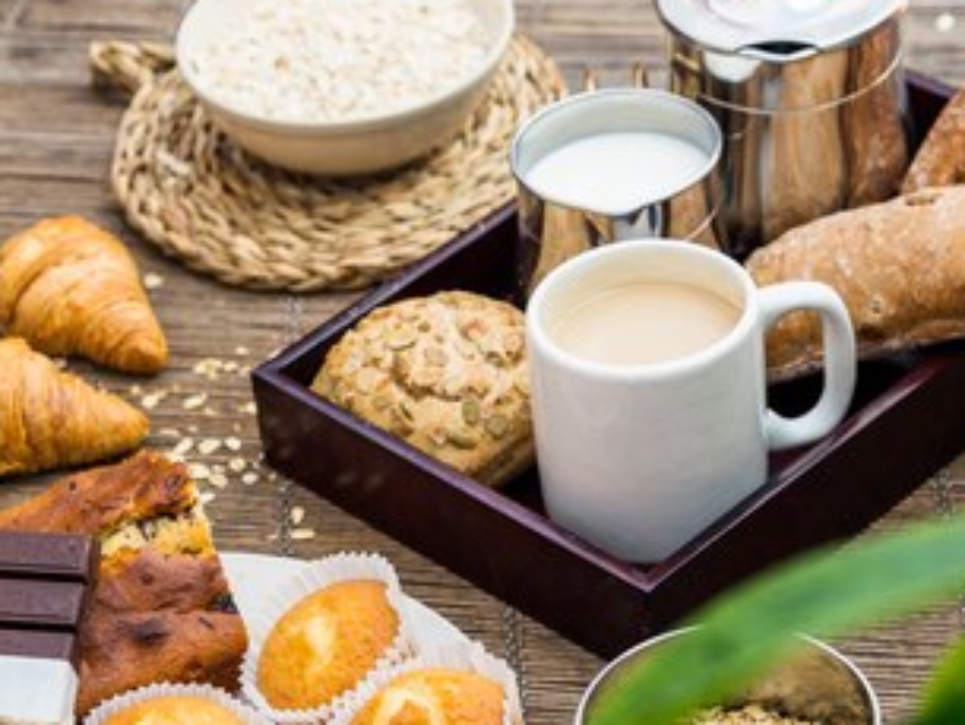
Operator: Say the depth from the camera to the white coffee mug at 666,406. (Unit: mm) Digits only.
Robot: 1350
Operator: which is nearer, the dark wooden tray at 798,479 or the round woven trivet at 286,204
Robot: dark wooden tray
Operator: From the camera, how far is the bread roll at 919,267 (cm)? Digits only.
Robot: 142.0
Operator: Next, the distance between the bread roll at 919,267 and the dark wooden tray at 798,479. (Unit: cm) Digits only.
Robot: 9.7
